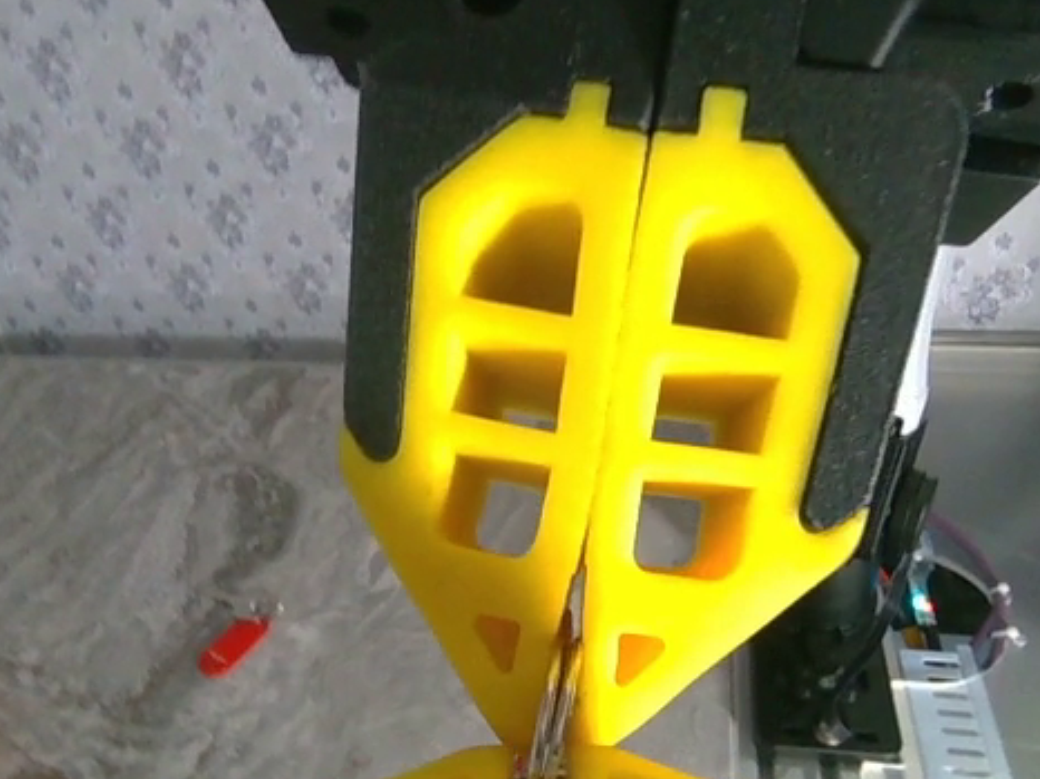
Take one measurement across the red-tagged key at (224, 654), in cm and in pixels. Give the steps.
True size ~ 4.4 cm
Edge pixels: (205, 674), (260, 618)
Size in the image = sqrt((260 - 205)**2 + (674 - 618)**2) = 78 px
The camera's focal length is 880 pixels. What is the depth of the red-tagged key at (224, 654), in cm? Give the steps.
Distance = focal length * true size / size in the image = 880 * 4.4 / 78 = 49.6 cm
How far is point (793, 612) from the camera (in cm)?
47.2
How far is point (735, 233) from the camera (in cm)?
8.1
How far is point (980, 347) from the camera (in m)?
0.699
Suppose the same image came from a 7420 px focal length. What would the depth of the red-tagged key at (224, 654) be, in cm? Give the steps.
Distance = focal length * true size / size in the image = 7420 * 4.4 / 78 = 418.6 cm
